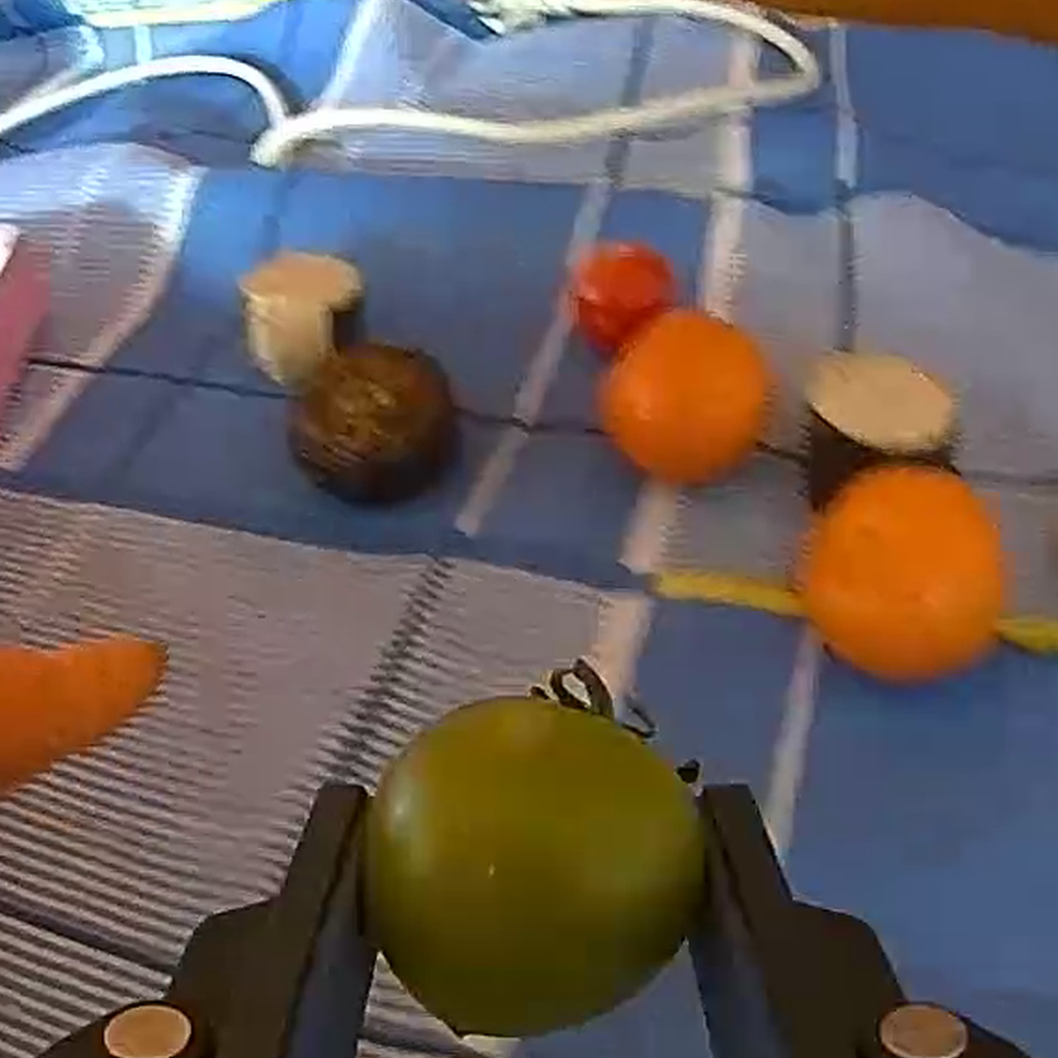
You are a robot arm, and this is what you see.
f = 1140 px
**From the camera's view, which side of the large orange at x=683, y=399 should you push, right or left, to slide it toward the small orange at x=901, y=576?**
left

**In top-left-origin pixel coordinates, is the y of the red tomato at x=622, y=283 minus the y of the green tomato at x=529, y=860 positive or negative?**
negative

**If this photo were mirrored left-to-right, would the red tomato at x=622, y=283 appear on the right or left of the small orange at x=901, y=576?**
right

